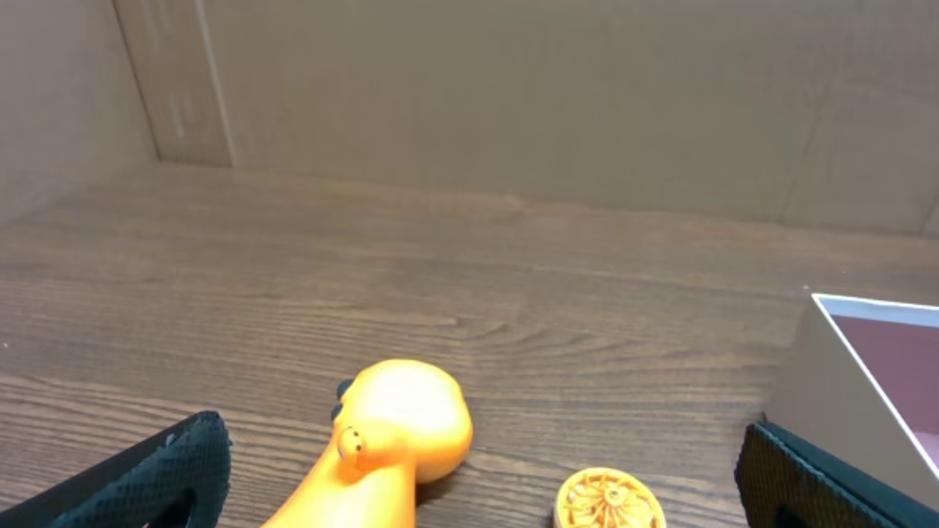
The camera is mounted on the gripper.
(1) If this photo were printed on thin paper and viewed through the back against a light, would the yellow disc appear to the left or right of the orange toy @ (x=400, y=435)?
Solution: left
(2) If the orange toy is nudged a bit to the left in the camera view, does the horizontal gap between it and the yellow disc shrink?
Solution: no
